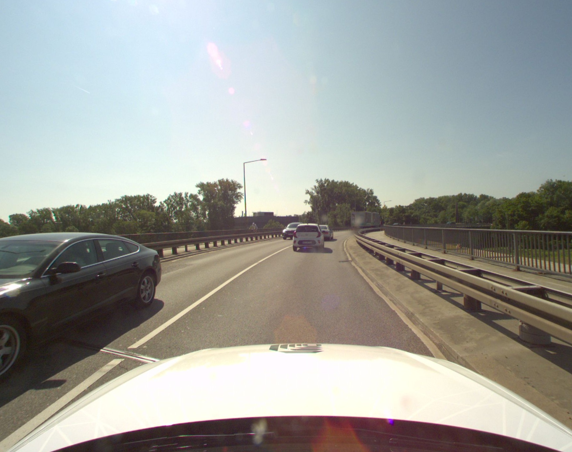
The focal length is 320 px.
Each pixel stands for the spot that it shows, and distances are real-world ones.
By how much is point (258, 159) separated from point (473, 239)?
27927 mm

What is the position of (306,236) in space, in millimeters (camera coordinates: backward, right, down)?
(-16597, 1047, 510)

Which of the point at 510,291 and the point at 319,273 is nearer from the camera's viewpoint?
the point at 510,291

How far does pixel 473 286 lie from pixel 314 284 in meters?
3.84

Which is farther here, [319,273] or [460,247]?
[460,247]

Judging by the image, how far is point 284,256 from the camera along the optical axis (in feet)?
45.1

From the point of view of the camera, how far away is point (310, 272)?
30.6 feet

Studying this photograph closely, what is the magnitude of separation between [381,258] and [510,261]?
400 cm

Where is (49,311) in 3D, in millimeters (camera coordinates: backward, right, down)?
(-3730, -2725, 970)

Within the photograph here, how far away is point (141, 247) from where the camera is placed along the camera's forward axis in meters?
6.40

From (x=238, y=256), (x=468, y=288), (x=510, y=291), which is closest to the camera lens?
(x=510, y=291)

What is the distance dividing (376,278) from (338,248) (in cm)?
1026

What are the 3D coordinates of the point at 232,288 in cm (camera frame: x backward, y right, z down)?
(-717, -120, 136)

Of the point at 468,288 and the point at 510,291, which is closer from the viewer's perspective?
the point at 510,291

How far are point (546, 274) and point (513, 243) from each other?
1222 millimetres

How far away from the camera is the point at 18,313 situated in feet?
11.1

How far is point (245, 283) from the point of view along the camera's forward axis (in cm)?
775

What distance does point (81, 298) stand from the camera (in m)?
4.25

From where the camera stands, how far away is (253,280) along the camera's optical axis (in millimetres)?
8183

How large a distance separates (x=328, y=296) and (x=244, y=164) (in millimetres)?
31248

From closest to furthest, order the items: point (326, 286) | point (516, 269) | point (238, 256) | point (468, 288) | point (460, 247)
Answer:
1. point (468, 288)
2. point (326, 286)
3. point (516, 269)
4. point (460, 247)
5. point (238, 256)

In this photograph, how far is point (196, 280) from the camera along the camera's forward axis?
8.27 m

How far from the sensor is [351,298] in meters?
6.20
